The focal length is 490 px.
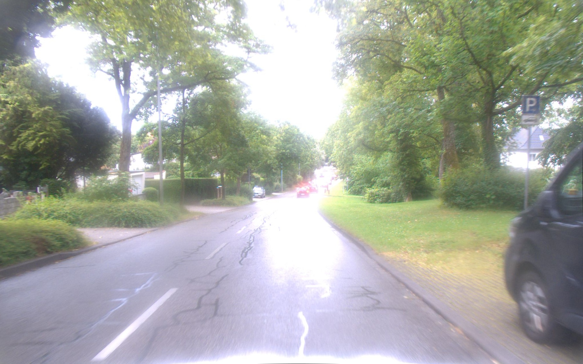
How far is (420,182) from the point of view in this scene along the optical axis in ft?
144

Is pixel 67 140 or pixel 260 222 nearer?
pixel 260 222

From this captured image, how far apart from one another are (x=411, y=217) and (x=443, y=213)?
101 centimetres

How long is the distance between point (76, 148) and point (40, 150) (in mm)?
2192

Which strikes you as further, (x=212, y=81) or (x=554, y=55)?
(x=212, y=81)

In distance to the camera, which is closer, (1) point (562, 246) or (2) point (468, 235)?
(1) point (562, 246)

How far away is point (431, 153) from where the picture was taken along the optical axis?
43166 mm

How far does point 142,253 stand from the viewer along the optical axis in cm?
1171

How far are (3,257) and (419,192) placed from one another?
3727 centimetres

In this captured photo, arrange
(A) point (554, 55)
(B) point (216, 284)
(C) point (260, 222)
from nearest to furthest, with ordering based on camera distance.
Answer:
(B) point (216, 284) < (A) point (554, 55) < (C) point (260, 222)

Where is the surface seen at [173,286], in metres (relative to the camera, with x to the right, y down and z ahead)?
(-1.85, 1.54, 7.36)

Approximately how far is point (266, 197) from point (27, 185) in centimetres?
4877

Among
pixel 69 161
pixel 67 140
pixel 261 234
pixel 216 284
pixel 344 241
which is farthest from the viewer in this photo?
pixel 69 161

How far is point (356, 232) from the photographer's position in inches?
570

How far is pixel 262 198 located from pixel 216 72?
45.6 meters

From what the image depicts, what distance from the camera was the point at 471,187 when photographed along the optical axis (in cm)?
1613

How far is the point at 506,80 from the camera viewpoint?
49.9ft

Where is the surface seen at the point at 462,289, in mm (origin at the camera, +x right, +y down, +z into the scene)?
(2415, 1531, 7107)

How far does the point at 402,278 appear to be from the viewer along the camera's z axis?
27.0 ft

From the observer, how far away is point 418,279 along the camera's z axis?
8.00 meters

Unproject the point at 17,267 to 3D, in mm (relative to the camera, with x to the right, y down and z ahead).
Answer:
(-5279, 1599, 9272)

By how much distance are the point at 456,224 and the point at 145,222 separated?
12368 mm

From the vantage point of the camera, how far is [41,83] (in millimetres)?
25044
